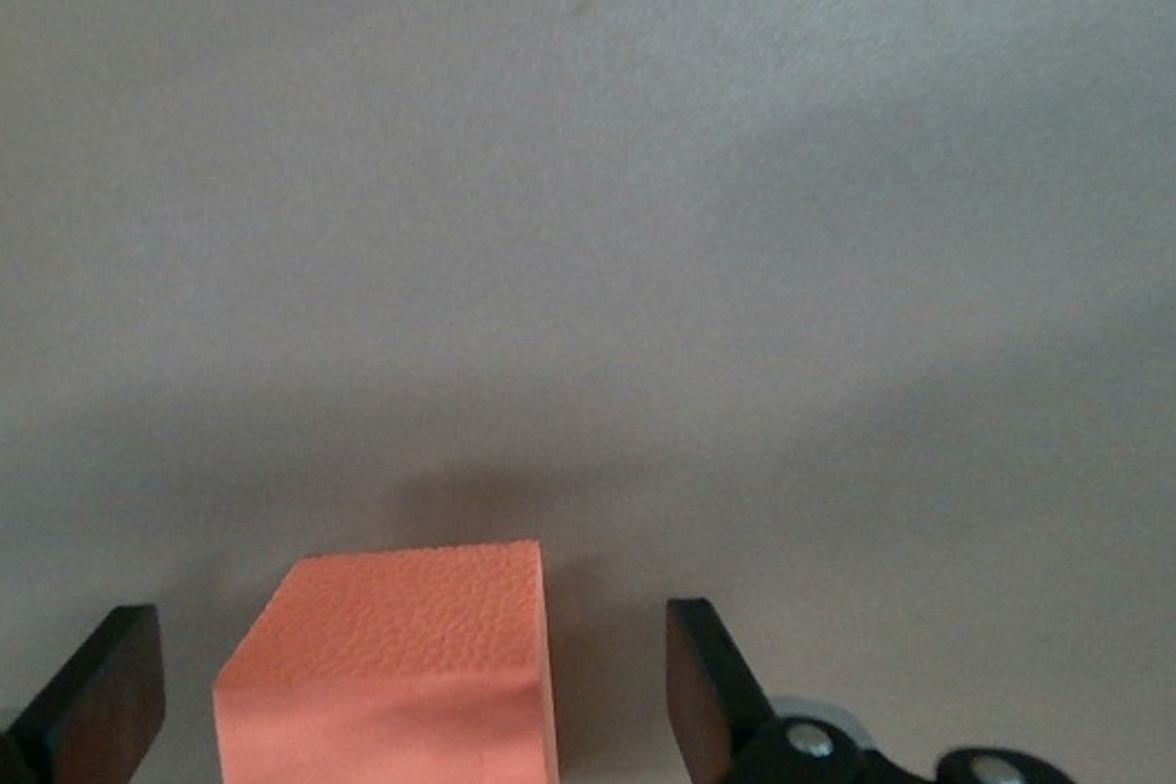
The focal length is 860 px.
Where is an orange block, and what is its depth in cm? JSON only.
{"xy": [382, 696], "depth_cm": 14.8}
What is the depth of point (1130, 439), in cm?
19.4
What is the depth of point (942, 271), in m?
0.194
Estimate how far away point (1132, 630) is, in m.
0.198
